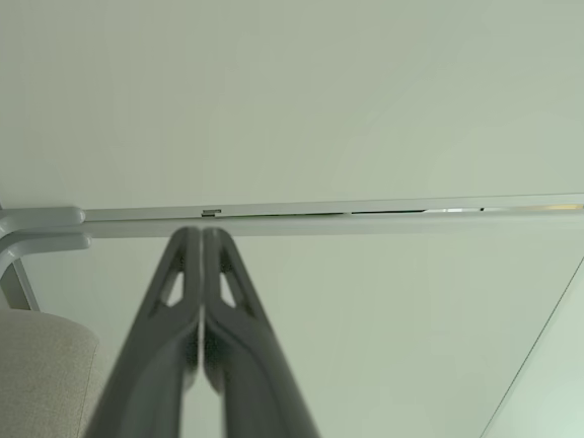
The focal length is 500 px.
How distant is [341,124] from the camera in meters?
0.833

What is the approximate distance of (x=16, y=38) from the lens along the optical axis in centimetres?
66.8

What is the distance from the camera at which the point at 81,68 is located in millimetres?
713

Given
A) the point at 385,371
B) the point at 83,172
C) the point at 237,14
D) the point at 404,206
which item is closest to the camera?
the point at 237,14

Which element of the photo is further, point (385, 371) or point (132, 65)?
point (385, 371)

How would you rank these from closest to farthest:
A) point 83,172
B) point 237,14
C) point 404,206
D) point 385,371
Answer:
point 237,14, point 83,172, point 404,206, point 385,371

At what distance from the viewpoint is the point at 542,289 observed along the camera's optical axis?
113.6cm

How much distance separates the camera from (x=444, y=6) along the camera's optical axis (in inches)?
28.59

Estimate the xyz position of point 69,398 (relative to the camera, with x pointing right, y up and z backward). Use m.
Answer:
(-0.271, -0.225, -0.574)

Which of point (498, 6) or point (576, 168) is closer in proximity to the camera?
point (498, 6)

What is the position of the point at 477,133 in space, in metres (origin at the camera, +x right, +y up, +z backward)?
(0.292, 0.138, -0.874)

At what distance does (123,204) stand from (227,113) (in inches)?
10.60

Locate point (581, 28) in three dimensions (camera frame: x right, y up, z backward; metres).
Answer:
(0.396, 0.265, -0.771)

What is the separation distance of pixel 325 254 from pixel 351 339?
0.273m

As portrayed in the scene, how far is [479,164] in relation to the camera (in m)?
0.917

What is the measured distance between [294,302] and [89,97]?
60.3 centimetres

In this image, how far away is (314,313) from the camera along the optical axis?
3.686 ft

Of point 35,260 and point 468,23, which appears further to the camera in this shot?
point 35,260

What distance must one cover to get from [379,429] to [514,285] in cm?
58.9

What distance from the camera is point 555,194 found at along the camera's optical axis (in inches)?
38.55

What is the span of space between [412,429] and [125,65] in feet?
4.058

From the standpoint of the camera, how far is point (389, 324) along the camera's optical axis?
116.5cm

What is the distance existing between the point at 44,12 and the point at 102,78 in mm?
125
